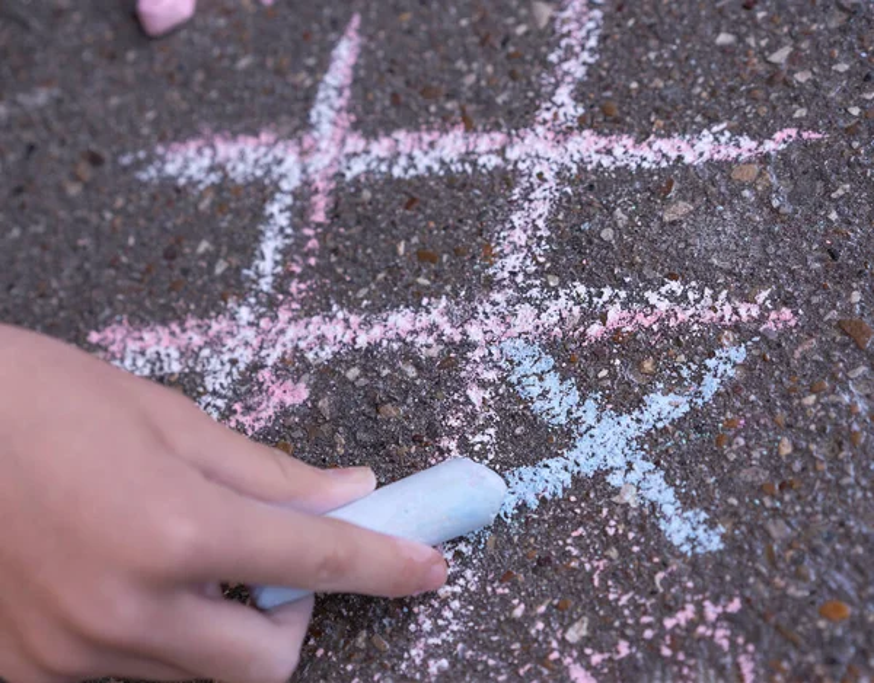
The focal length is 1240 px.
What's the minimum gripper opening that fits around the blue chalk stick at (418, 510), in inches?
0.7 in
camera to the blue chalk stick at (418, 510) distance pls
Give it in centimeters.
32.7 cm
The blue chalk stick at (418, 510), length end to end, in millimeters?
72 mm
